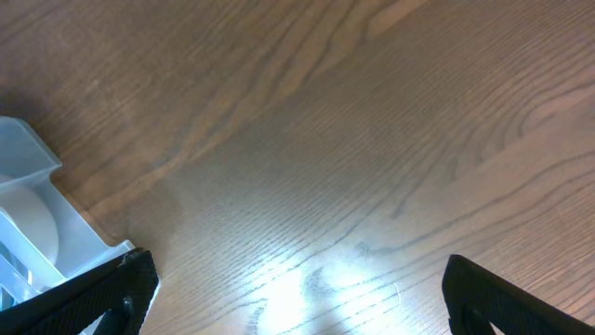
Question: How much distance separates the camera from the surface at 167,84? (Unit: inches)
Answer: 12.0

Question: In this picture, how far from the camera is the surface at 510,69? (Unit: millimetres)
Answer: 314

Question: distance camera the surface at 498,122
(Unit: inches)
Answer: 12.7

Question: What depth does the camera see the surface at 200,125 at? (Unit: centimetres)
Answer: 31.2

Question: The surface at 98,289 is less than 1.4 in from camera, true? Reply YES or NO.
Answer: NO

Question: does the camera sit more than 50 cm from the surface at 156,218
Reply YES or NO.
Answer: NO

